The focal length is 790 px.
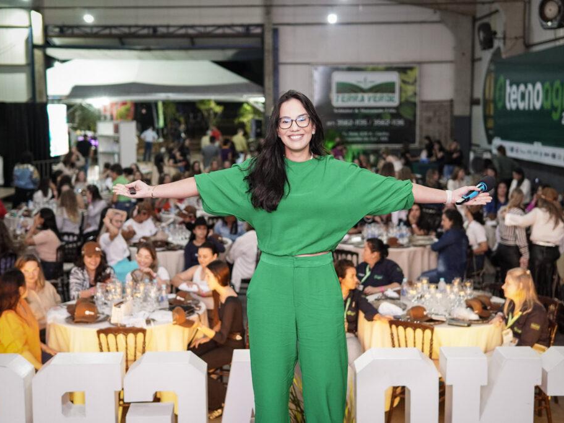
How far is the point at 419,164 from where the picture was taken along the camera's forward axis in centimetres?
1728

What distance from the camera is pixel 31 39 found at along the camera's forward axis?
756 inches

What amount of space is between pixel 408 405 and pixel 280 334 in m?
0.68

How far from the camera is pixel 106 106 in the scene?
2853 centimetres

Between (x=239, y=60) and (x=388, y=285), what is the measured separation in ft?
51.7

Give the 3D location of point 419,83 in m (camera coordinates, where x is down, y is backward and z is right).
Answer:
(-3.11, -19.22, 3.34)

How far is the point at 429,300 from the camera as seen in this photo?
18.3ft

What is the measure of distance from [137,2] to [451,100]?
8.01m

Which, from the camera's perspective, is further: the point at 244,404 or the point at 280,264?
the point at 244,404

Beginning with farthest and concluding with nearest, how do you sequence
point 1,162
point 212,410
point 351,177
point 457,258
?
point 1,162, point 457,258, point 212,410, point 351,177

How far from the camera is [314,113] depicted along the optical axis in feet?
8.36

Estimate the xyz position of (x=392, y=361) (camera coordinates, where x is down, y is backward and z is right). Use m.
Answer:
(0.55, -2.87, 0.40)

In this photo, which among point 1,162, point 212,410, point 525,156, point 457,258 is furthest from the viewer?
point 1,162

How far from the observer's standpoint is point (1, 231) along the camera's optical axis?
720cm

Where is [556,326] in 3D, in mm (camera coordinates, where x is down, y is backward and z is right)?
(759, -5247, 1818)

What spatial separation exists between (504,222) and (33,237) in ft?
15.5

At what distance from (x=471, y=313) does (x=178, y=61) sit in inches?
638

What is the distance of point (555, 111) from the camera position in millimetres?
12299

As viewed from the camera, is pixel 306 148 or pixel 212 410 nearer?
pixel 306 148

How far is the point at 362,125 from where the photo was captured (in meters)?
19.5

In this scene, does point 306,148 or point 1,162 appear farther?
point 1,162

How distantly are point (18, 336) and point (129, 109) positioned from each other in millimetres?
25196

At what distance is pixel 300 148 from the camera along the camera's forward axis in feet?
8.34
